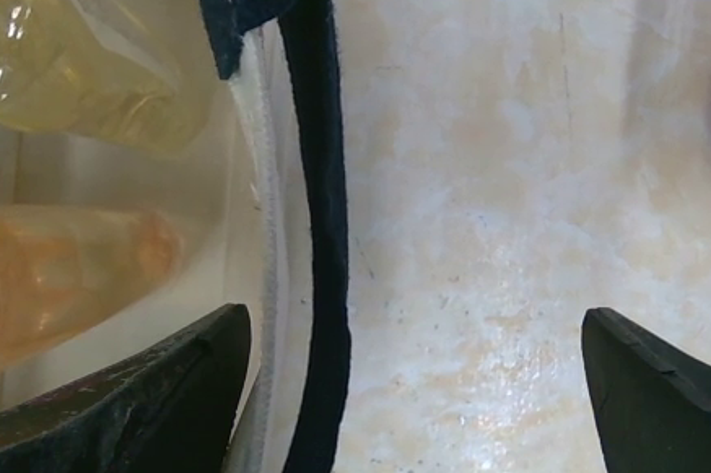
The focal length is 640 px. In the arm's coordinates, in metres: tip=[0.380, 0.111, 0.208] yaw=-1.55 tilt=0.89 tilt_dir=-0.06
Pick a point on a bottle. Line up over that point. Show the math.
Bottle: pixel (12, 280)
Going straight down, the gripper lands at: (385, 270)
Offset right in the image ≈ -0.108 m
Offset up in the image ≈ 0.005 m
Image right, in the arm's axes = (cos(yaw), sin(yaw)) = (cos(-1.55), sin(-1.55)) = (0.021, -1.000)
Image up, in the arm's axes = (-sin(yaw), cos(yaw)) = (1.000, 0.021)
Move = offset right · image right + offset up · image up = -0.108 · (0.021, -1.000) + 0.005 · (1.000, 0.021) = (0.003, 0.108) m
Target = tip + move = (0.380, 0.111) + (0.003, 0.108) = (0.383, 0.219) m
Length of the move = √(0.003² + 0.108²) = 0.108 m
Lined up before the move (within 0.02 m)? 0.108 ≥ 0.02, so no
